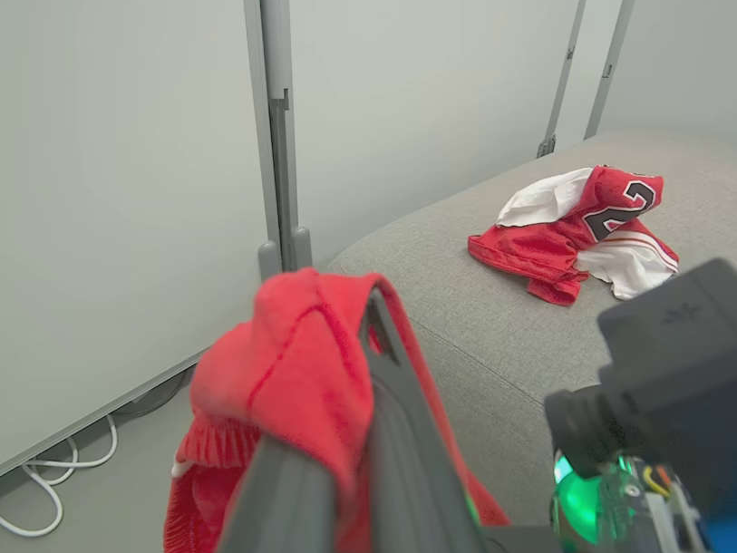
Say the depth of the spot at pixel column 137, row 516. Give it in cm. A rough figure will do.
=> 62
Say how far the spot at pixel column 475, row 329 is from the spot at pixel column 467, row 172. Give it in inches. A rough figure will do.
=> 33
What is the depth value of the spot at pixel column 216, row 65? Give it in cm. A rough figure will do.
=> 60
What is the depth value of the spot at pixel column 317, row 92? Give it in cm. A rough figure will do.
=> 73
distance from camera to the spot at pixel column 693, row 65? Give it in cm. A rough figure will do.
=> 110
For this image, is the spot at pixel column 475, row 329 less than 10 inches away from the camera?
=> No.
